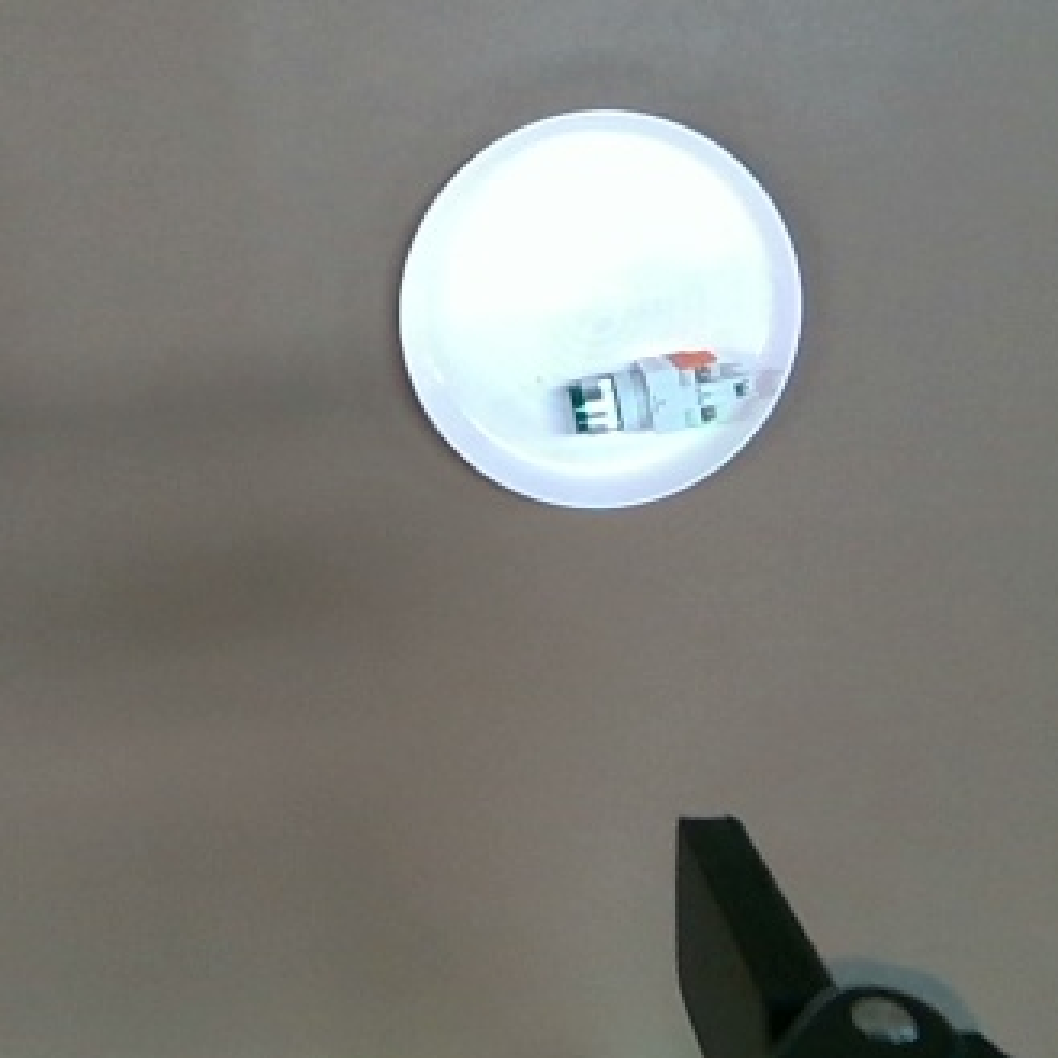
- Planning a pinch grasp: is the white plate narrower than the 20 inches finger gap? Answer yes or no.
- Yes
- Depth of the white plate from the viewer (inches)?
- 22.9 inches
